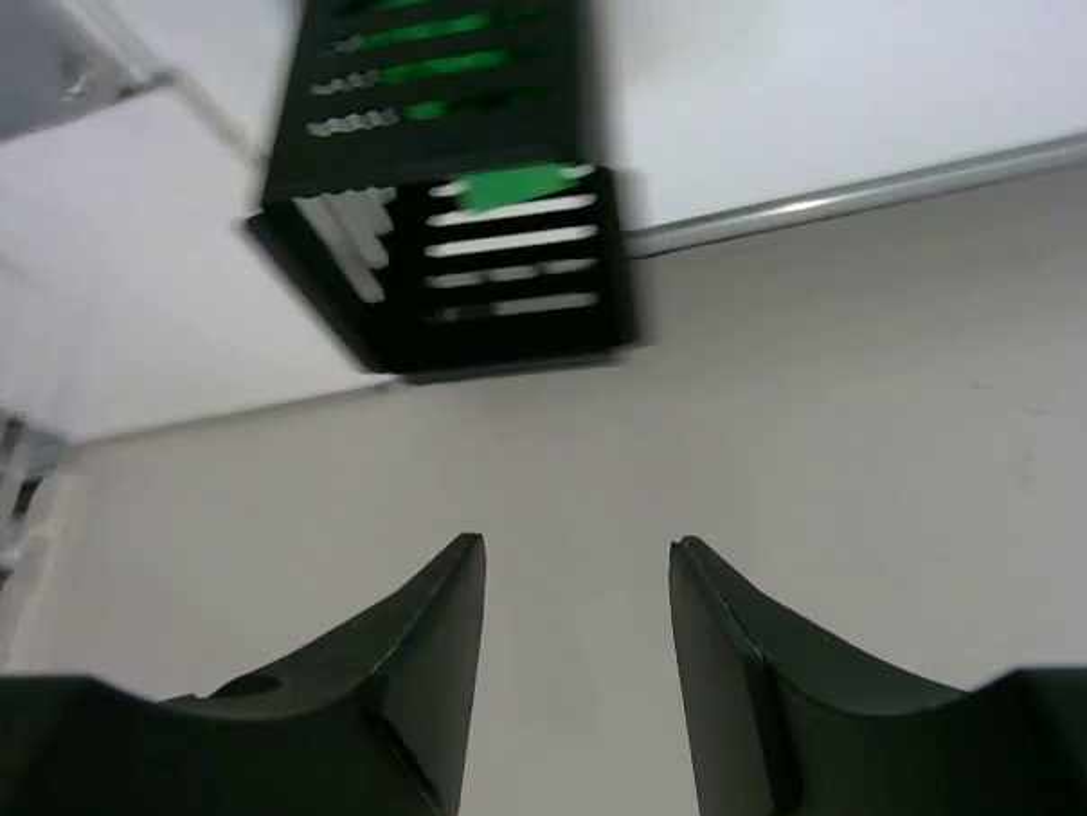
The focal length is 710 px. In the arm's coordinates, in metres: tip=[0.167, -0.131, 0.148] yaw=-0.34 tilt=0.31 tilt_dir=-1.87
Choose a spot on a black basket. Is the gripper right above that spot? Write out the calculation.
Black basket: at (422, 103)
Where the gripper would land: (568, 4)
Gap right in the picture ≈ -0.031 m
Gap up in the picture ≈ 0.037 m, ignoring height (the point only appears below the landing spot because of the viewpoint)
Picture right, in the arm's axes = (cos(yaw), sin(yaw)) = (cos(-0.34), sin(-0.34)) = (0.943, -0.333)
Picture up, in the arm's axes = (-sin(yaw), cos(yaw)) = (0.333, 0.943)
Move = gap right × picture right + gap up × picture up = -0.031 × (0.943, -0.333) + 0.037 × (0.333, 0.943) = (-0.017, 0.045) m
New position = tip + move = (0.167, -0.131) + (-0.017, 0.045) = (0.150, -0.086) m
Distance to move = √((-0.017)² + 0.045²) = 0.048 m
Lined up (within 0.02 m)? 0.048 ≥ 0.02, so no
